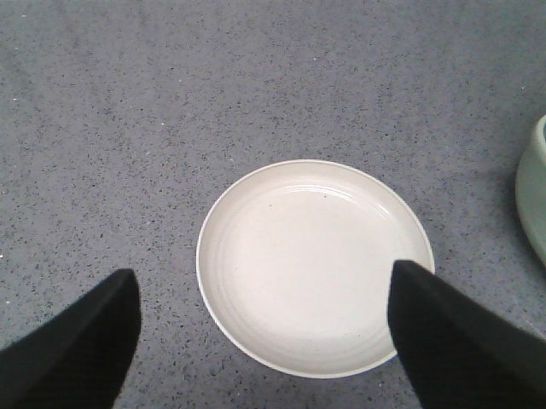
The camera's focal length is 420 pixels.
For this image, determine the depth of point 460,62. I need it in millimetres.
approx. 543 millimetres

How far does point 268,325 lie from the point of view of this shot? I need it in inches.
approx. 13.3 inches

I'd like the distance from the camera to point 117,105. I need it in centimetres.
approx. 50.4 centimetres

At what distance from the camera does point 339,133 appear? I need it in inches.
approx. 18.6 inches

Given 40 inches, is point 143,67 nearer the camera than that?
yes

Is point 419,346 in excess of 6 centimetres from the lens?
yes

